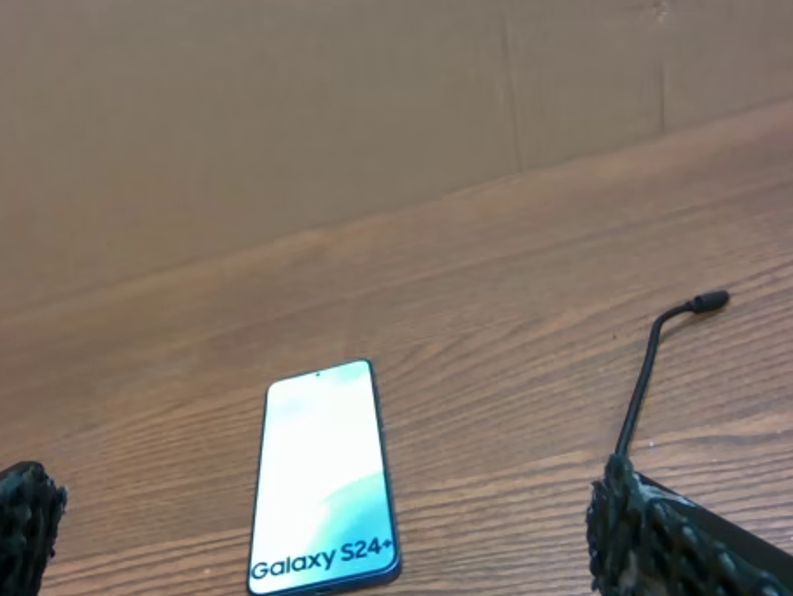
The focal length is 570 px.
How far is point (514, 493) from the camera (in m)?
0.28
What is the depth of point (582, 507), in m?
0.26
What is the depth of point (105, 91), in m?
0.56
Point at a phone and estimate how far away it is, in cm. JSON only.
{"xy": [324, 544], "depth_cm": 27.3}
